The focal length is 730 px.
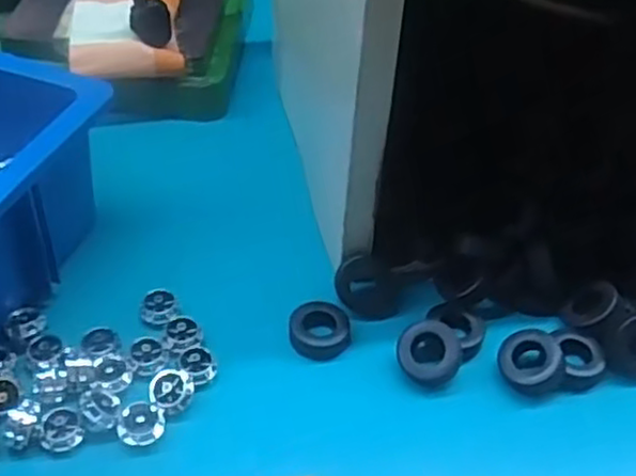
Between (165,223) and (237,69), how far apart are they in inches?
7.29

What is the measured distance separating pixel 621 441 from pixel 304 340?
0.632 ft

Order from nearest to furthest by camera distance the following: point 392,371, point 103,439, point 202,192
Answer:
point 103,439 → point 392,371 → point 202,192

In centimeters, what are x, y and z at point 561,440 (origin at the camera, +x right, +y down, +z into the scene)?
(14.1, 11.7, 43.0)

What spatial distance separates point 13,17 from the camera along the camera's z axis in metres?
0.658

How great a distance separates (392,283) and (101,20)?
341 mm

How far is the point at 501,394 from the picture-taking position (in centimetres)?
44.8

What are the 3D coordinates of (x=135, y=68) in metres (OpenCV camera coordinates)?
(-0.153, -0.142, 0.612)

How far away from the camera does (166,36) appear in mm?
626

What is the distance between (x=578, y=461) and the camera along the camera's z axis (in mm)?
421

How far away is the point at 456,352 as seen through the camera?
1.466ft

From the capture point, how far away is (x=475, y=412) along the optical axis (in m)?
0.442

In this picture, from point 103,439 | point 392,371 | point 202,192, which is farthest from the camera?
point 202,192

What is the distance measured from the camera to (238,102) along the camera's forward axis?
0.692m

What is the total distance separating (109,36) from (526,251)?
1.233 feet

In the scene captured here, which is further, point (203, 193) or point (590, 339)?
point (203, 193)

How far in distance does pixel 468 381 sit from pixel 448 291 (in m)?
0.070

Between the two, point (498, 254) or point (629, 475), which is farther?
point (498, 254)

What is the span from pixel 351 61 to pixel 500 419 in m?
0.285

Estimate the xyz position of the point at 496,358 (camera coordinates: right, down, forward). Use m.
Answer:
(0.111, 0.075, 0.459)

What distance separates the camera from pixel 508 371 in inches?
17.84

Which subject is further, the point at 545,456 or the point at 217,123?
the point at 217,123

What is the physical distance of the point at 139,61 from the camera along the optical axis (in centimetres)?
61.1
